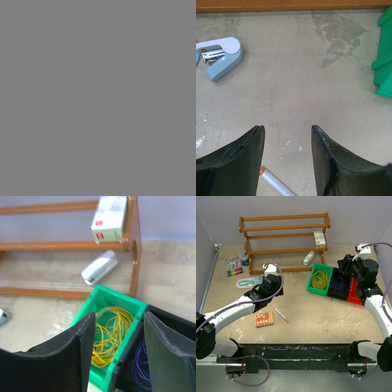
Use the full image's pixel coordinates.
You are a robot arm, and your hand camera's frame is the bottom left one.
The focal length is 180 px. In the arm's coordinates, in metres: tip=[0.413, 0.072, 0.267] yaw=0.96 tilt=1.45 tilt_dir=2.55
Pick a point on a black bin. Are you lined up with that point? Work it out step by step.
Black bin: pixel (181, 323)
Going straight down, the gripper lands at: (140, 363)
Error right in the picture ≈ 0.081 m
Error up in the picture ≈ 0.062 m
Picture right, in the arm's axes = (cos(yaw), sin(yaw)) = (cos(0.96), sin(0.96)) = (0.574, 0.819)
Picture up, in the arm's axes = (-sin(yaw), cos(yaw)) = (-0.819, 0.574)
Move = error right · picture right + error up · picture up = 0.081 · (0.574, 0.819) + 0.062 · (-0.819, 0.574) = (-0.004, 0.102) m
New position = tip + move = (0.413, 0.072) + (-0.004, 0.102) = (0.409, 0.174) m
Length of the move = √((-0.004)² + 0.102²) = 0.102 m
Lined up (within 0.02 m)? 0.102 ≥ 0.02, so no
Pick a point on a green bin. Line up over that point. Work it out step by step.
Green bin: pixel (116, 294)
Going straight down, the gripper lands at: (140, 363)
Error right in the picture ≈ -0.039 m
Error up in the picture ≈ 0.132 m
Picture right, in the arm's axes = (cos(yaw), sin(yaw)) = (cos(0.96), sin(0.96)) = (0.574, 0.819)
Picture up, in the arm's axes = (-sin(yaw), cos(yaw)) = (-0.819, 0.574)
Move = error right · picture right + error up · picture up = -0.039 · (0.574, 0.819) + 0.132 · (-0.819, 0.574) = (-0.130, 0.044) m
New position = tip + move = (0.413, 0.072) + (-0.130, 0.044) = (0.283, 0.116) m
Length of the move = √((-0.130)² + 0.044²) = 0.137 m
Lined up to begin with (within 0.02 m)? 0.137 ≥ 0.02, so no
